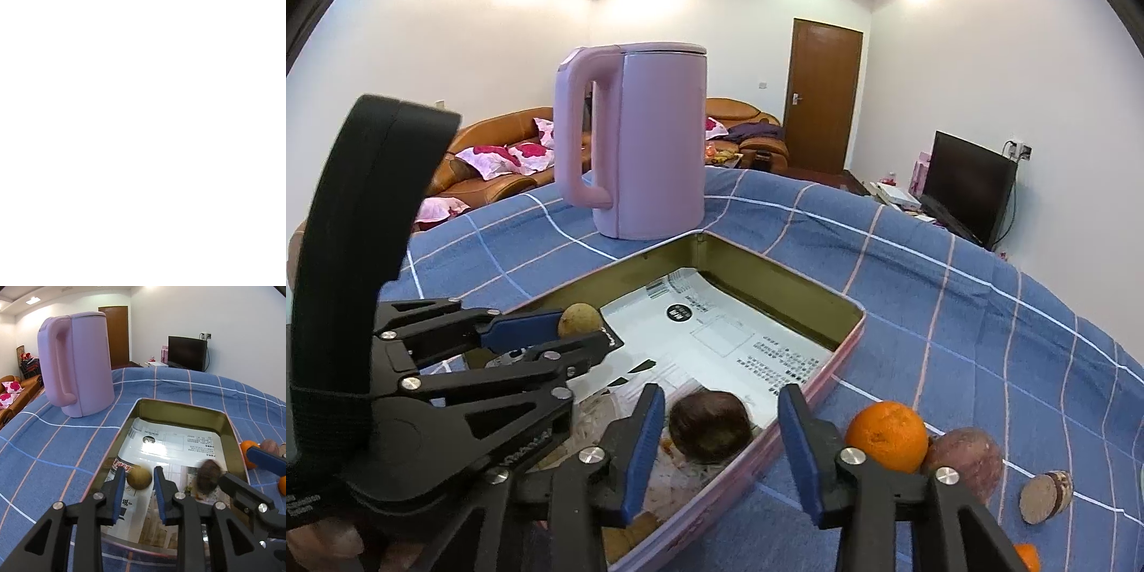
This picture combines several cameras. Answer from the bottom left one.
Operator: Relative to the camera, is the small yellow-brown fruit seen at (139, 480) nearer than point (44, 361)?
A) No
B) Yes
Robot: B
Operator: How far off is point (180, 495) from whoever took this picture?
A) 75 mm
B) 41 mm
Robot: A
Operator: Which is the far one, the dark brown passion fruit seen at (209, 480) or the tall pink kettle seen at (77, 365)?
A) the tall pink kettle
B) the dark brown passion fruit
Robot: A
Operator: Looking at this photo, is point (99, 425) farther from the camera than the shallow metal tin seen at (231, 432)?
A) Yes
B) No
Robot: A
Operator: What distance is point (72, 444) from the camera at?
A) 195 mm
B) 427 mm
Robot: A
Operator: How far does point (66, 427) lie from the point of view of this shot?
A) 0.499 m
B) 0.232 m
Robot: B
